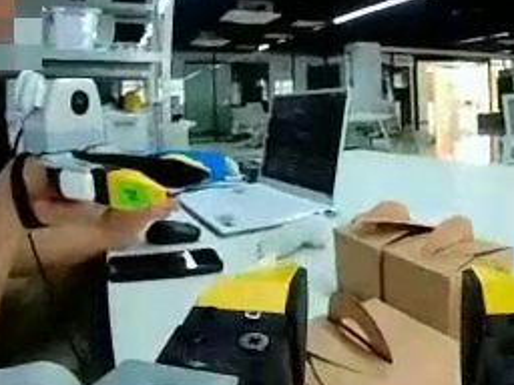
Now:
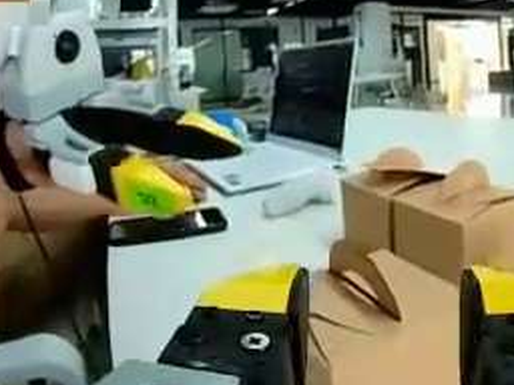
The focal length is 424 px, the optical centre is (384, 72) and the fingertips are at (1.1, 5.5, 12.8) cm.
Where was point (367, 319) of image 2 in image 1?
[361, 360]
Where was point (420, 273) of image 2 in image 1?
[409, 320]
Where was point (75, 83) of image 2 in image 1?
[86, 131]
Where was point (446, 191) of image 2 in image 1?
[434, 244]
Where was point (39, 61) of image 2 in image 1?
[62, 116]
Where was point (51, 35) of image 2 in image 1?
[68, 92]
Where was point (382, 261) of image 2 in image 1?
[374, 309]
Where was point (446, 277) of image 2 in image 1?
[432, 325]
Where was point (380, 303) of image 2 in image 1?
[373, 347]
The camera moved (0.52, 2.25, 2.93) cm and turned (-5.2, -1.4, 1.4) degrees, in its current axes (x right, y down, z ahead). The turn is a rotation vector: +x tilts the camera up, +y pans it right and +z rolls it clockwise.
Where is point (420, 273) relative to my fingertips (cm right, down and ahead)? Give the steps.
Match in image 1: (409, 320)
Lens distortion: too large to triangulate
Estimated depth ≈ 23.6 cm
Right of the camera ≈ 2.2 cm
Down from the camera ≈ 12.2 cm
Offset = (right, down, depth) − fingertips = (2.2, 12.2, 23.6) − (1.1, 5.5, 12.8) = (1.1, 6.7, 10.8) cm
Is that point where the fingertips would close? no
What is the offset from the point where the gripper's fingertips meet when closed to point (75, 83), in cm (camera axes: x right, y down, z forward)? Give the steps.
Match in image 1: (86, 131)
Lens distortion: too large to triangulate
Estimated depth ≈ 23.3 cm
Right of the camera ≈ -21.1 cm
Down from the camera ≈ 0.7 cm
Offset = (right, down, depth) − fingertips = (-21.1, 0.7, 23.3) − (1.1, 5.5, 12.8) = (-22.2, -4.8, 10.5) cm
Is that point where the fingertips would close? no
